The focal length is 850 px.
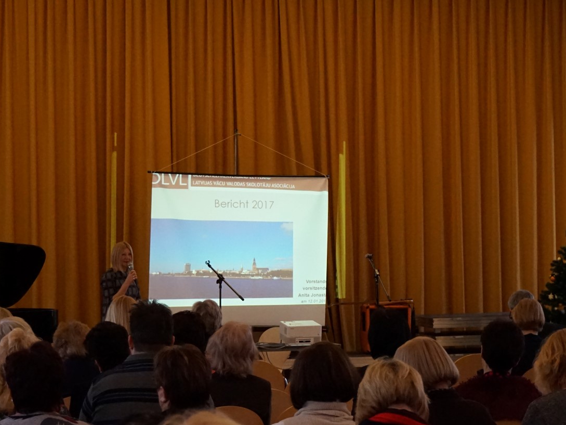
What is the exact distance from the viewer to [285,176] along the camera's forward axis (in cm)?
859

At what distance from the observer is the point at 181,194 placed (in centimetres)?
832

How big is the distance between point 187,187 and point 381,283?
2.24 metres

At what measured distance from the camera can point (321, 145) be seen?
30.6 ft

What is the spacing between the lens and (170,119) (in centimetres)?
904

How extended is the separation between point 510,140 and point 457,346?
99.8 inches

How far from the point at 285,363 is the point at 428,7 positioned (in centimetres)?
483

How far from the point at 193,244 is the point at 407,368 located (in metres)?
5.90

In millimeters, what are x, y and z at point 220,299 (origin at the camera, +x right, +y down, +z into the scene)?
(-578, 797, 7767)

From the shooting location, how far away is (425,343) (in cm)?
321

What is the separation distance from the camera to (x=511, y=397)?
144 inches

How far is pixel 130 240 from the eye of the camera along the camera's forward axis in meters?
8.85

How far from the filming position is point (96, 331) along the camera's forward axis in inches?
149

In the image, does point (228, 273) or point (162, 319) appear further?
point (228, 273)

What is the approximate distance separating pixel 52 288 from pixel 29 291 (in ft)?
0.77

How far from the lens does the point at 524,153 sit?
986 cm

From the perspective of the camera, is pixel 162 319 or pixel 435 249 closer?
pixel 162 319

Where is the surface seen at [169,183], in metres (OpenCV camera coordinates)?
(-1.12, -0.29, 8.30)

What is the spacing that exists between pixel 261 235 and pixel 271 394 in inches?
189

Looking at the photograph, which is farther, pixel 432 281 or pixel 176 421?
pixel 432 281

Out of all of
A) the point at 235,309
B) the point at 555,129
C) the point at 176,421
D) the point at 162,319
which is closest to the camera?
the point at 176,421

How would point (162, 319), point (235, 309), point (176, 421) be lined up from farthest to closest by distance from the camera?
point (235, 309)
point (162, 319)
point (176, 421)

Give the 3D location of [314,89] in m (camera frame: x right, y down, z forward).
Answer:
(0.35, -1.37, 9.43)
